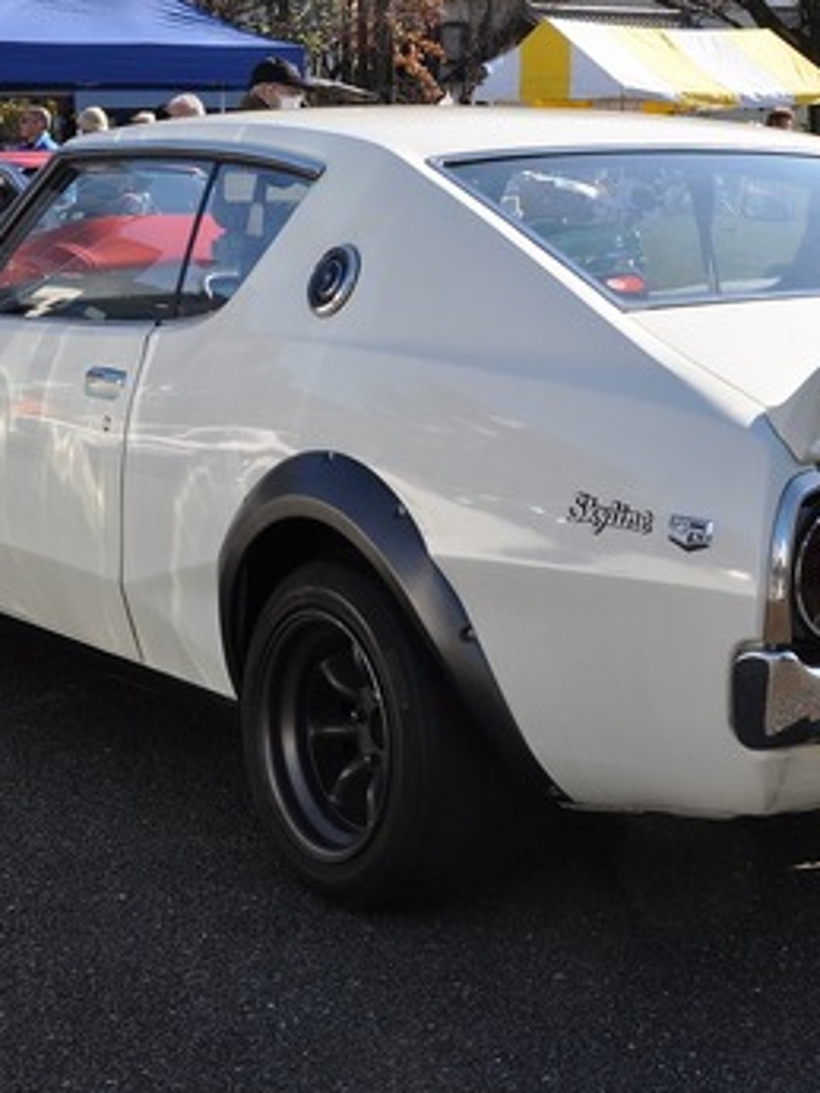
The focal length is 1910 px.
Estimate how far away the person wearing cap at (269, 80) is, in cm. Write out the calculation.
Edges: (240, 102), (304, 102)
True span ≈ 32.9 cm
Apparent span = 304 − 240 = 64 px
Depth = focal length × true span / apparent span = 1910 × 32.9 / 64 = 981.9 cm
